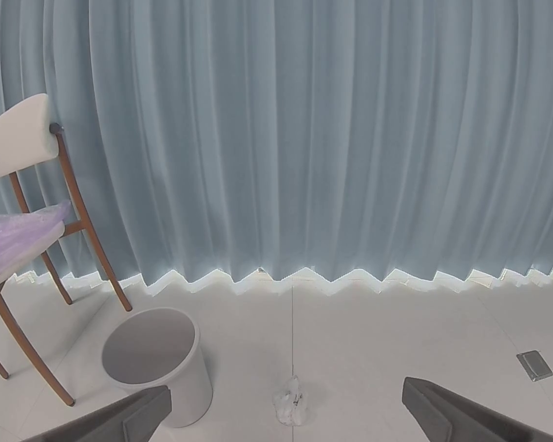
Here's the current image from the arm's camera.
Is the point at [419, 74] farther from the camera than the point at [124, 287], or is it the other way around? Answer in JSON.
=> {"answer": "point at [124, 287]"}
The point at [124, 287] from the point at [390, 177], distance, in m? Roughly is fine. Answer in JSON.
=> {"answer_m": 1.14}
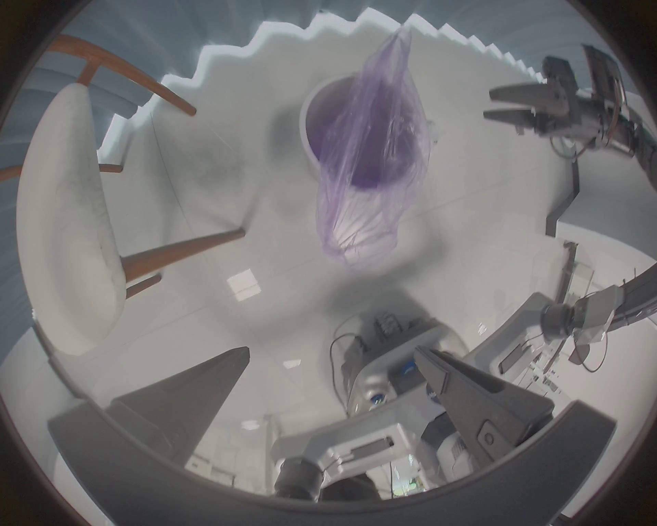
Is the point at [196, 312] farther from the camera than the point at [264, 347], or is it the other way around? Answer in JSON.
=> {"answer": "point at [264, 347]"}
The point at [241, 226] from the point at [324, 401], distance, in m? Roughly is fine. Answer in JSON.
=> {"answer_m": 0.95}
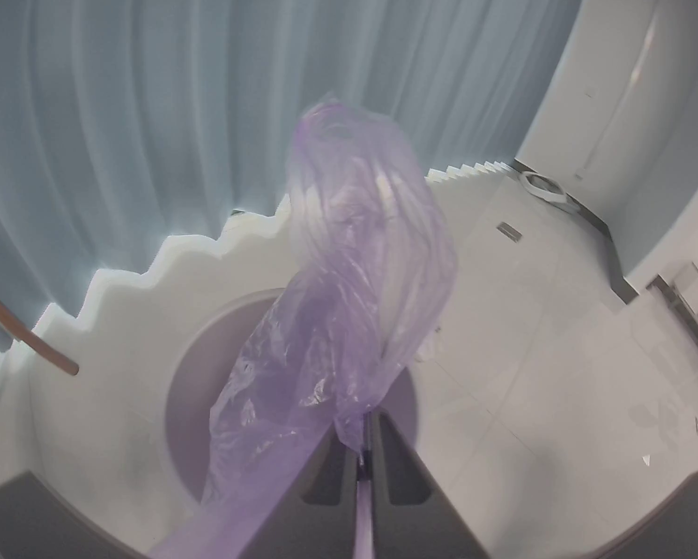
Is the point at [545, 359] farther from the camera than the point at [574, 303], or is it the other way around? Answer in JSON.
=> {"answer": "point at [574, 303]"}
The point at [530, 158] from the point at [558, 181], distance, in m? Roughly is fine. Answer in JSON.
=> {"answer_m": 0.29}
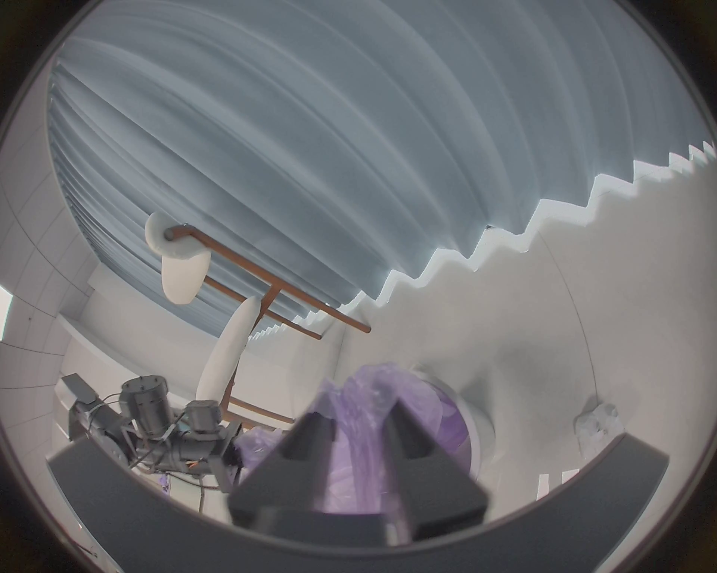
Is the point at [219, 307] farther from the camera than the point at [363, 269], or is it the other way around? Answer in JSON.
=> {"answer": "point at [219, 307]"}
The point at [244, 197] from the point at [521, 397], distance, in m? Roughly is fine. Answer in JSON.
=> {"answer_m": 0.83}
